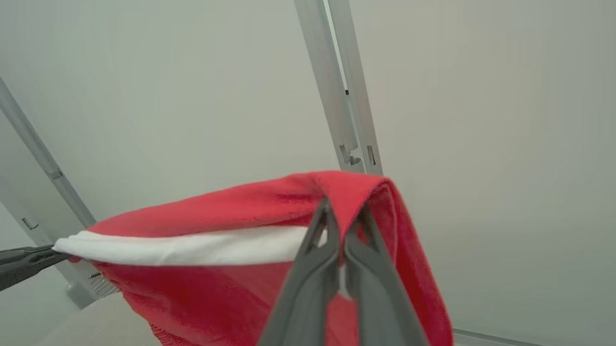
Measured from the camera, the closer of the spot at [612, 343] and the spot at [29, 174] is the spot at [612, 343].
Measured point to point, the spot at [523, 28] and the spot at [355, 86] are 8.6 inches apart.
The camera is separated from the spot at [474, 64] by 15.6 inches.
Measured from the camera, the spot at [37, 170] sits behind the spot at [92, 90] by 9.8 inches.
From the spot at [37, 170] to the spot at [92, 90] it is 17.6 inches.
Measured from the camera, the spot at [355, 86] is 19.0 inches away.
